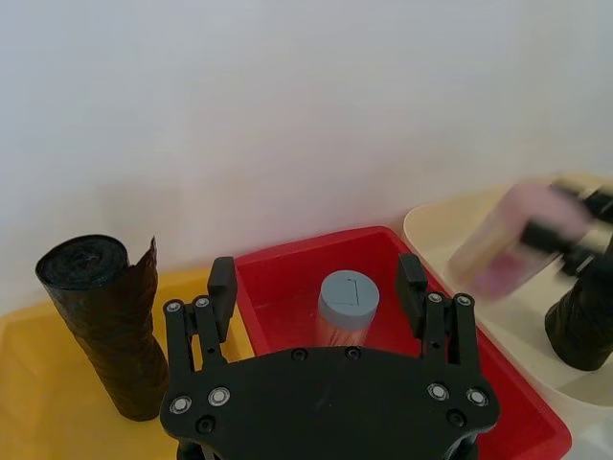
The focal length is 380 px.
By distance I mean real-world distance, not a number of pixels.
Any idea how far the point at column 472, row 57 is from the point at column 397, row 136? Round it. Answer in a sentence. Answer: The distance of the point at column 472, row 57 from the point at column 397, row 136 is about 10 centimeters.
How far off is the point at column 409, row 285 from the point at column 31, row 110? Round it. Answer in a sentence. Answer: In the real scene, the point at column 31, row 110 and the point at column 409, row 285 are separated by 25 centimeters, point to point.
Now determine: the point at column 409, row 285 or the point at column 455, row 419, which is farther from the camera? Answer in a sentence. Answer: Out of the point at column 409, row 285 and the point at column 455, row 419, the one further from the camera is the point at column 409, row 285.
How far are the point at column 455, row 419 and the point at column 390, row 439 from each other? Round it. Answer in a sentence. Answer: The point at column 455, row 419 and the point at column 390, row 439 sit about 2 centimeters from each other.
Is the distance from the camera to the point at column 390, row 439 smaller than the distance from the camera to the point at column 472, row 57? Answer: yes
